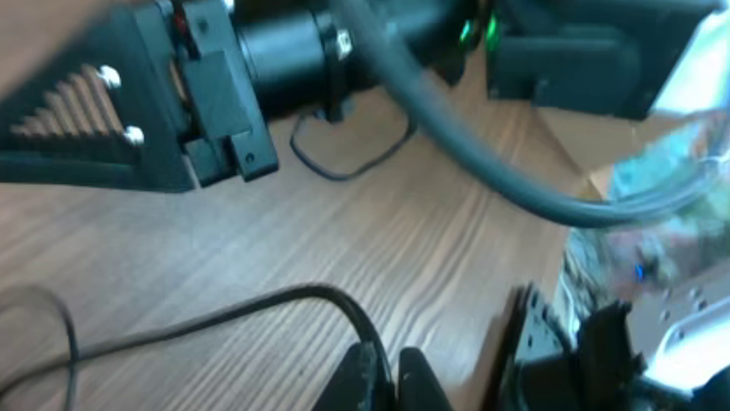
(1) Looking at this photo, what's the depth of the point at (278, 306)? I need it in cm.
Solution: 41.5
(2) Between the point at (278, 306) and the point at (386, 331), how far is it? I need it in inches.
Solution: 4.3
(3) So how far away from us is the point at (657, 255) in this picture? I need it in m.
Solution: 2.381
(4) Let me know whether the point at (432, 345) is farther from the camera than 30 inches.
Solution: no
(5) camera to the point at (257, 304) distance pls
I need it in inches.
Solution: 15.9
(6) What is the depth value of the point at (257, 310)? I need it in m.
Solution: 0.403
